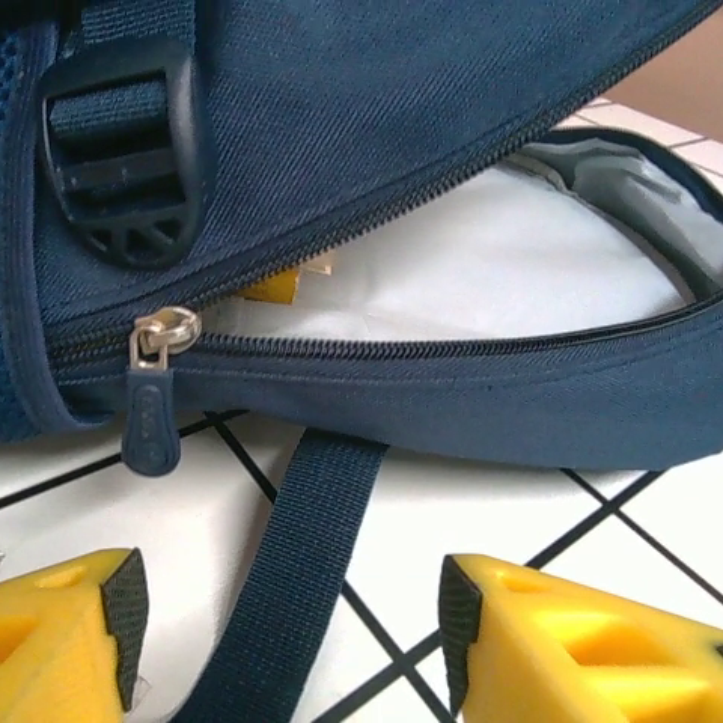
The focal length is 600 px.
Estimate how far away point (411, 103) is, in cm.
13.2
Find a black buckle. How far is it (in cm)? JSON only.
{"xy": [121, 151], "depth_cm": 12.8}
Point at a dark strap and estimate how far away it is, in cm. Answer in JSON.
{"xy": [317, 527], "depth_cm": 16.6}
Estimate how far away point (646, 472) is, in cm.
22.0
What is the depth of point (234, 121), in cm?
13.3
